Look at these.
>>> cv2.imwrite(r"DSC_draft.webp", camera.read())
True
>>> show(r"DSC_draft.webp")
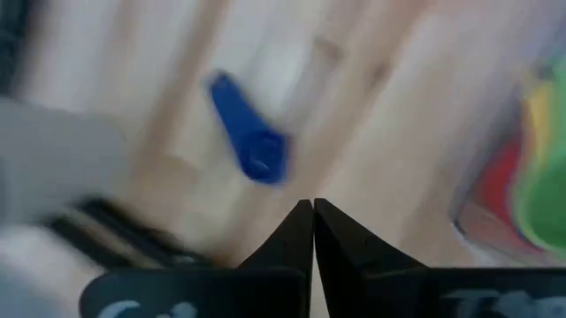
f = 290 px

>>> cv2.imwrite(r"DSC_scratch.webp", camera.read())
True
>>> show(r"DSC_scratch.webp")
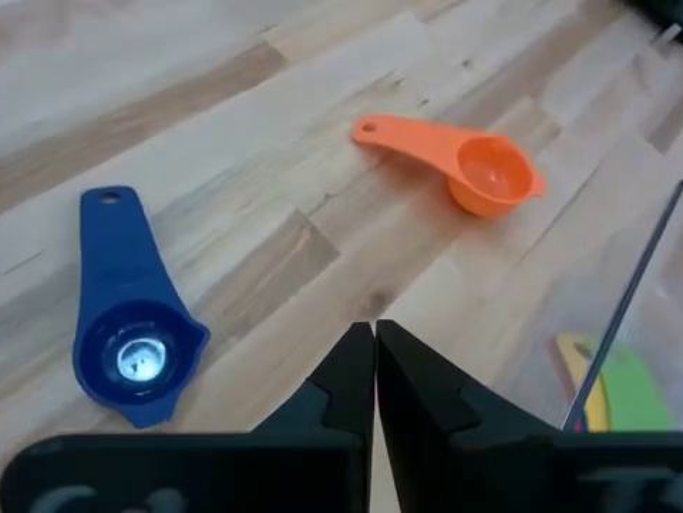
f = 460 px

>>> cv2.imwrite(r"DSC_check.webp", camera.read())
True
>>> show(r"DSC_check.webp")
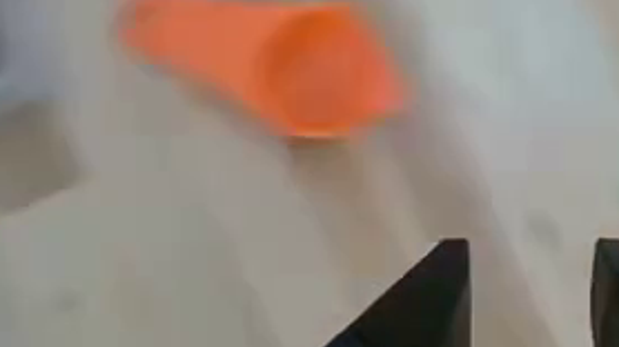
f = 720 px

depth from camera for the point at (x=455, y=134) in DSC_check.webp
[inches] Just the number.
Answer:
14.1
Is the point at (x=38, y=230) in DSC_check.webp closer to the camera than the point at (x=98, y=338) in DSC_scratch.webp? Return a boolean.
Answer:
false
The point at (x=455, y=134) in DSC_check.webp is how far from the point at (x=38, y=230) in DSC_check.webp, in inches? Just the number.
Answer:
7.9
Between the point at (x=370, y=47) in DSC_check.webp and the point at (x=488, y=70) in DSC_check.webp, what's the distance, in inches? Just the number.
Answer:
2.7
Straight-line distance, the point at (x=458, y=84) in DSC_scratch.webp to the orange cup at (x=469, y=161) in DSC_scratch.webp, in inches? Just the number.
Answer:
3.9
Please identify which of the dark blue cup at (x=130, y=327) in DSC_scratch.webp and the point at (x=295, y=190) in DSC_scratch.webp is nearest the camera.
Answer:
dark blue cup at (x=130, y=327) in DSC_scratch.webp
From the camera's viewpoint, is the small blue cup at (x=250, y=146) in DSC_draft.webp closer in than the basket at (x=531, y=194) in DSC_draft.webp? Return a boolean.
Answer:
false
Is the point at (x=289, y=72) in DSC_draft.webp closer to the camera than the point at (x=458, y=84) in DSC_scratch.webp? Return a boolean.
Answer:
true
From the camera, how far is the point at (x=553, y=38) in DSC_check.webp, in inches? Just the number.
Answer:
13.9
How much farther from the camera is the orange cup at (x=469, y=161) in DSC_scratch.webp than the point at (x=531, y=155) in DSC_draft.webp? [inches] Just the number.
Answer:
5.6
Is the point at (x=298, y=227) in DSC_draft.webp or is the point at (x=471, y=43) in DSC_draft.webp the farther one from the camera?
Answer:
point at (x=471, y=43) in DSC_draft.webp
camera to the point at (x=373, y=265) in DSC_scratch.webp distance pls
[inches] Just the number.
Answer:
11.6
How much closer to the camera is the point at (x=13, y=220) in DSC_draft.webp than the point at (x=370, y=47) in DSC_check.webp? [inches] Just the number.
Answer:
3.8
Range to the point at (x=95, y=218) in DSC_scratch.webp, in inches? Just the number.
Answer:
9.3
